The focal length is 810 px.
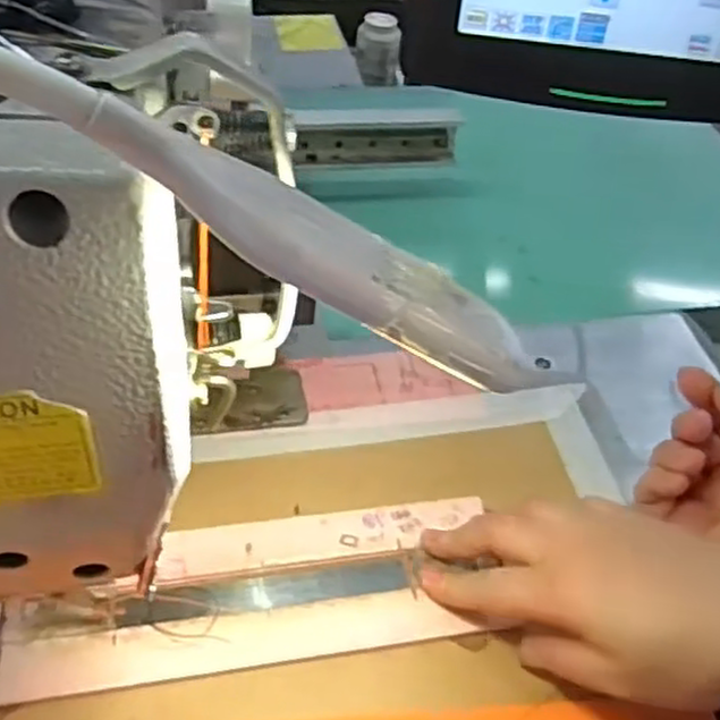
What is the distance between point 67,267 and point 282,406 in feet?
0.93

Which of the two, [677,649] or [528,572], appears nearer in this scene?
[677,649]

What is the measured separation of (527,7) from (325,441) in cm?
24.1

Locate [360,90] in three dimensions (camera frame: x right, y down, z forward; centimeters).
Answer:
(0.1, -24.7, 72.7)

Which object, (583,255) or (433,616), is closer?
(433,616)

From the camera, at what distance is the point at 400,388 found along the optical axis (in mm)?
467

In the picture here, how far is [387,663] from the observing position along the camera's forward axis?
364mm

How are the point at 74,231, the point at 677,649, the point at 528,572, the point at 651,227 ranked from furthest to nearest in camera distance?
the point at 651,227 > the point at 528,572 > the point at 677,649 > the point at 74,231

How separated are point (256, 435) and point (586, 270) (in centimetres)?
41.5

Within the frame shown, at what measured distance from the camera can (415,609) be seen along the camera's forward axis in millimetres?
380

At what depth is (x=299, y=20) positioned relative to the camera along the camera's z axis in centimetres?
80.2

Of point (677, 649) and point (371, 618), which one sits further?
point (371, 618)

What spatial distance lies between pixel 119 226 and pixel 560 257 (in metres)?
0.62

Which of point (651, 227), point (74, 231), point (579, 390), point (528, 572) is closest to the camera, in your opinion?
point (74, 231)

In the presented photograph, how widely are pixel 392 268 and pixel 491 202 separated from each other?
54.4 centimetres

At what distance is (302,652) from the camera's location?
14.28 inches

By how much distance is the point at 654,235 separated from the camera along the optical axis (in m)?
0.70

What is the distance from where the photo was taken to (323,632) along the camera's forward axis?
1.212ft

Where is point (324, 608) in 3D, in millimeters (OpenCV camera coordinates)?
(-16, 114, 377)

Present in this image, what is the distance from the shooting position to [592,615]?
1.022 feet

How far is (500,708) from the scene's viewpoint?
34.8cm

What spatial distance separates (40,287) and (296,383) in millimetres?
291

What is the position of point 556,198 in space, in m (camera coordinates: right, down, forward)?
(0.178, -0.147, 0.724)
